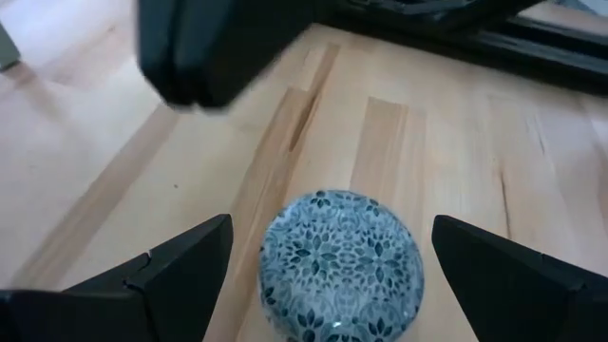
### How far do you reckon the spot at pixel x=174, y=208 is from the blue holder at x=342, y=261?
[1] 0.150 m
[2] 0.097 m
2

### How far do you reckon the spot at pixel x=569, y=18 is from the spot at pixel x=556, y=219?
[1] 0.167 m
[2] 0.279 m
2

### How far do you reckon the spot at pixel x=237, y=248 is from the spot at pixel x=116, y=29?
[1] 0.052 m
[2] 0.217 m
[3] 0.135 m
[4] 0.084 m
2

### How far do you reckon the spot at pixel x=581, y=121 is from the spot at pixel x=218, y=137?
[1] 0.282 m
[2] 0.558 m
1

